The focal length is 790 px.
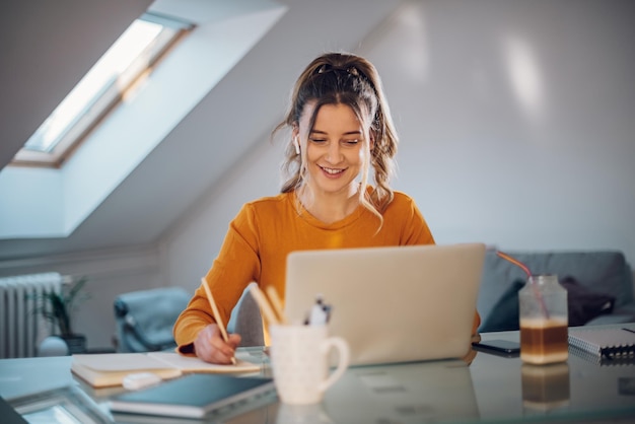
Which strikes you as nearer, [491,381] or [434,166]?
[491,381]

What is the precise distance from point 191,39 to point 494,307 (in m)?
2.10

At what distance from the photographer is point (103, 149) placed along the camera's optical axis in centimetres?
436

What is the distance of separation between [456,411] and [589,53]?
3.34 m

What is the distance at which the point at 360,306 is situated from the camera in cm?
129

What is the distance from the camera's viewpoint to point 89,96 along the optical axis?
432 cm

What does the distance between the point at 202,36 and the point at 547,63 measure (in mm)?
1815

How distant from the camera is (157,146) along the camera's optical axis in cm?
423

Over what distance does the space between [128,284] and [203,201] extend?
2.31 feet

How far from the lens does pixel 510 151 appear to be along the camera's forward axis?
4262 mm

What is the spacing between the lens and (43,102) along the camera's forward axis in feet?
11.3

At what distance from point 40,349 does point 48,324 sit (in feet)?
1.27

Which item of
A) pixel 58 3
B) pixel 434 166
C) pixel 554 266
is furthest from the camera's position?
pixel 434 166

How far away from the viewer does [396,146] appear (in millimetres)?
2119

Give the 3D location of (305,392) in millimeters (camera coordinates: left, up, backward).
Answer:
(17, -255, -1124)

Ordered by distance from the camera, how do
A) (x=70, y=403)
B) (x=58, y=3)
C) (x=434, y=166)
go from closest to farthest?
(x=70, y=403) < (x=58, y=3) < (x=434, y=166)

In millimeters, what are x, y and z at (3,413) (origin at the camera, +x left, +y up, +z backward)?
(467, -300, -1180)

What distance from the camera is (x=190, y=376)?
1.26 m

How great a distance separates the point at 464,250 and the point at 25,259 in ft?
11.5

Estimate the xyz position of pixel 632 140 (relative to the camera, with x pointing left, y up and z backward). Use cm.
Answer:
(-155, 35, -390)

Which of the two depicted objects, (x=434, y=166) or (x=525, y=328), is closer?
(x=525, y=328)

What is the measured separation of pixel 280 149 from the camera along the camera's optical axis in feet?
16.2
